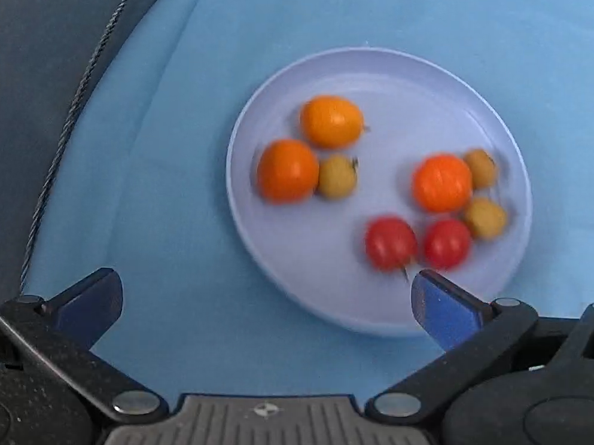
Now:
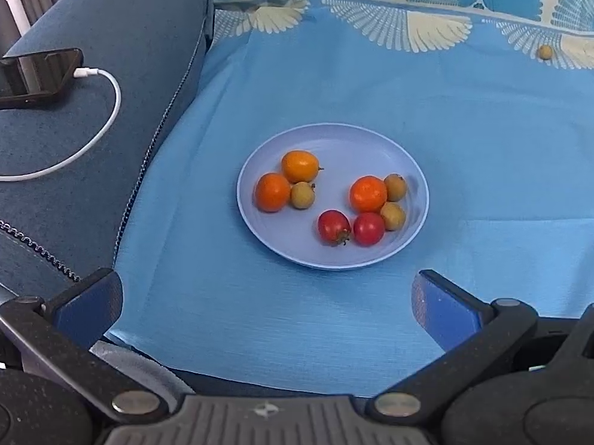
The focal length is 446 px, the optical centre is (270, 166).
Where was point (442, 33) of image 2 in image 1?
out of view
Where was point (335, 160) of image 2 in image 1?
[386, 113]
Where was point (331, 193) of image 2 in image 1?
[380, 174]
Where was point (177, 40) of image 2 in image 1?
out of view
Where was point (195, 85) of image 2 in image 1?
out of view
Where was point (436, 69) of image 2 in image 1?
out of view
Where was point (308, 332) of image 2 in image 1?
hidden
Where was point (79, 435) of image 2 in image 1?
on the gripper
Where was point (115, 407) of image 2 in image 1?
on the gripper
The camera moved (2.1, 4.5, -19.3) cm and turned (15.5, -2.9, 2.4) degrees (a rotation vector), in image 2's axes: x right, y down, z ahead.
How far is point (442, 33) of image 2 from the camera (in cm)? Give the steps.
Match in image 1: out of view, so can't triangulate
Depth by eye ≈ 66.0 cm
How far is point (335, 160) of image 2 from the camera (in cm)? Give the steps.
Match in image 1: (386, 113)
Lens distortion: small
Corrected for the turn = (386, 113) rotated by (-15.5, 2.9, -2.4) degrees = (411, 229)
Shift in x = 411 − 335 = 76 px
Pixels from centre = 411 − 270 = 141 px
Depth = (focal length × move right − pixels from centre × move ahead) / shift = (446 × 2.1 − 141 × (-19.3)) / 76 = (936.6 − (-2721.3)) / 76 = 3657.9 / 76 = 48.1 cm
